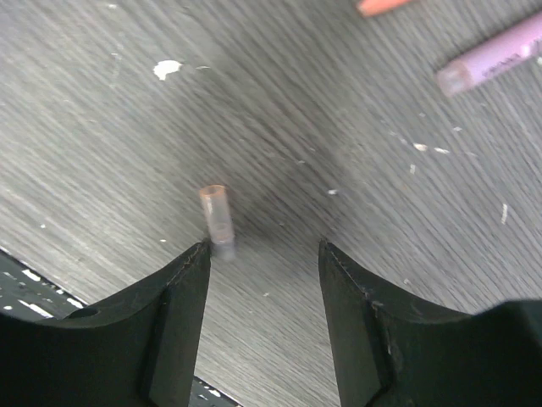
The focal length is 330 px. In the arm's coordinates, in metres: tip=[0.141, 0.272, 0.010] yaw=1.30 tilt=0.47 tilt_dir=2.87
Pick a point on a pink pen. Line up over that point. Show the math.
Pink pen: at (512, 47)
Spot straight below the gripper: (261, 246)
Offset right in the picture ~ 0.081 m
Offset up in the picture ~ 0.081 m
Picture right, in the arm's axes = (cos(yaw), sin(yaw)) = (cos(1.30), sin(1.30)) = (0.267, 0.964)
Picture up, in the arm's axes = (-sin(yaw), cos(yaw)) = (-0.964, 0.267)
Move = offset right * picture right + offset up * picture up = 0.081 * (0.267, 0.964) + 0.081 * (-0.964, 0.267) = (-0.056, 0.100) m
Goal = tip + move = (0.141, 0.272) + (-0.056, 0.100) = (0.085, 0.372) m
Distance to move = sqrt((-0.056)**2 + 0.100**2) = 0.115 m
Lined up already (within 0.02 m)? 0.115 >= 0.02, so no
